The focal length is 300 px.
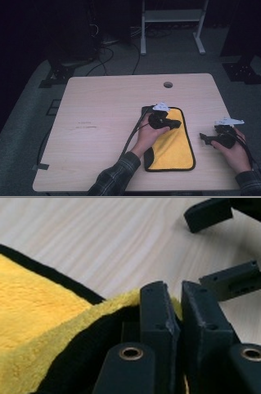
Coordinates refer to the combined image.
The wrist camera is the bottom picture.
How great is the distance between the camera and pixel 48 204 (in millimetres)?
240

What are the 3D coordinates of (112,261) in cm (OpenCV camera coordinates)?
(-1.3, -2.6, 21.8)

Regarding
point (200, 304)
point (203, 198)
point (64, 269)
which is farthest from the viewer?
point (203, 198)

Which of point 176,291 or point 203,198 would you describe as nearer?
point 176,291

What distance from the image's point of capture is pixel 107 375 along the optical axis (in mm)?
64

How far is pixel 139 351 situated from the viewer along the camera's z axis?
73 millimetres

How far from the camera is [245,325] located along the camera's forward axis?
21.1 cm

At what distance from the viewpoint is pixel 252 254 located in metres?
0.275

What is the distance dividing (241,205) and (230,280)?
0.294 ft

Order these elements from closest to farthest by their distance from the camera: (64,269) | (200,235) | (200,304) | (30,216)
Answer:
(200,304) → (64,269) → (30,216) → (200,235)

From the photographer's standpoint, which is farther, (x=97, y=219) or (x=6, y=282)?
(x=97, y=219)

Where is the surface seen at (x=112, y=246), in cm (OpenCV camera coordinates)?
(-1.4, -3.8, 22.8)

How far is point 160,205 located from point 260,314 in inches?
5.53

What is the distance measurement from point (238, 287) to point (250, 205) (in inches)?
3.45

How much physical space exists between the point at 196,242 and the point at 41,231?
0.132m

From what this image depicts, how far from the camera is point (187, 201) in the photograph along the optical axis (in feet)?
1.006

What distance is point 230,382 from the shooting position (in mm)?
68

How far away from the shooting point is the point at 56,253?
0.683 feet

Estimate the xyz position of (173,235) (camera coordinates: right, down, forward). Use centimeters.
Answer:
(3.9, -5.4, 26.0)

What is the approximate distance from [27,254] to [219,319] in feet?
0.509

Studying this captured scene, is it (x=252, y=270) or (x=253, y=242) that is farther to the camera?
(x=253, y=242)

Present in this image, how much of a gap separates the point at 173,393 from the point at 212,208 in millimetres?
211

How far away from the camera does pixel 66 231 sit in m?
0.225
